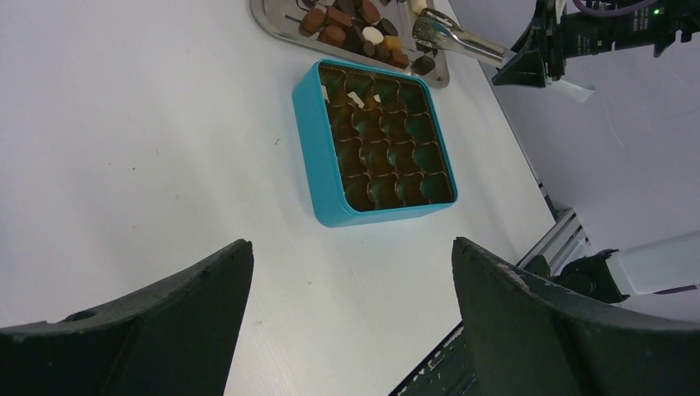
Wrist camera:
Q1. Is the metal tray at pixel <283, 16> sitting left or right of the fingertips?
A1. left

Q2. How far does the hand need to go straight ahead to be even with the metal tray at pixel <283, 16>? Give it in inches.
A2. 15.5

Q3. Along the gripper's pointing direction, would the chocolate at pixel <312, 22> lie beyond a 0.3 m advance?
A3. Yep.

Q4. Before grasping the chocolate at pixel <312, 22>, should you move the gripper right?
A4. Nope.

